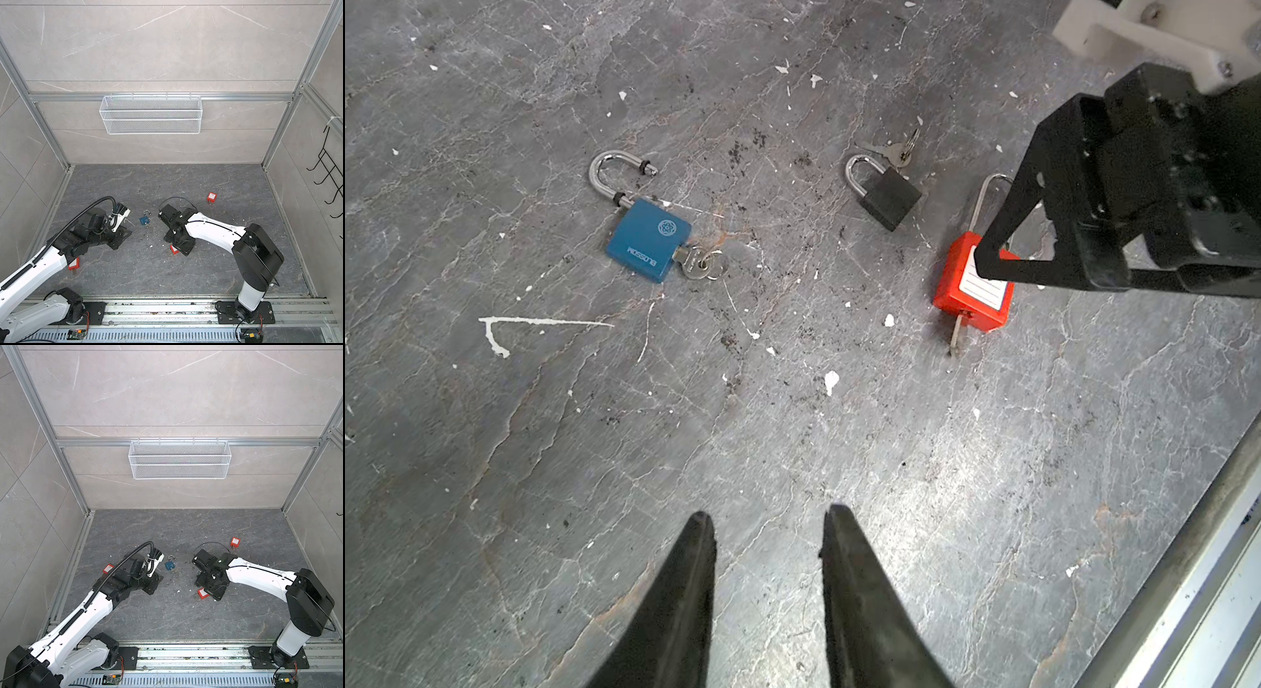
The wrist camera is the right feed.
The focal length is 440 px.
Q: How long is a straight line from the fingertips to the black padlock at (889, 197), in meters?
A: 0.231
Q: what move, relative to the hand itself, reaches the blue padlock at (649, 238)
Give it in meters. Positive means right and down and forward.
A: (-0.065, -0.001, 0.173)
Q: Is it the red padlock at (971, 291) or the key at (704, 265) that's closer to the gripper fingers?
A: key
